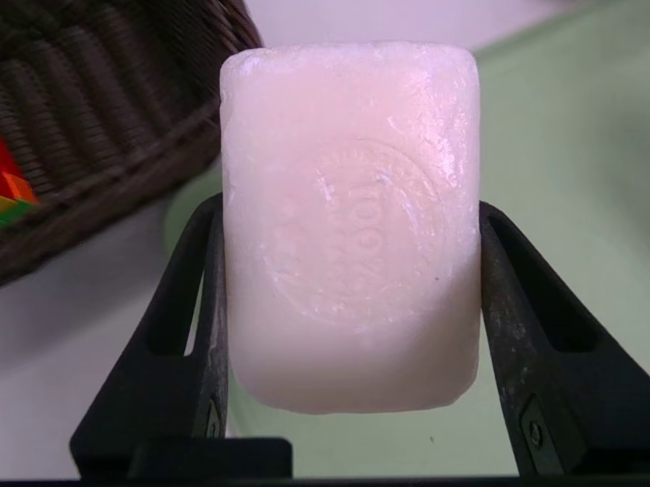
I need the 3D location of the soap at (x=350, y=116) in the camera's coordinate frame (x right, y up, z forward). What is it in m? 0.009, 0.026, 0.109
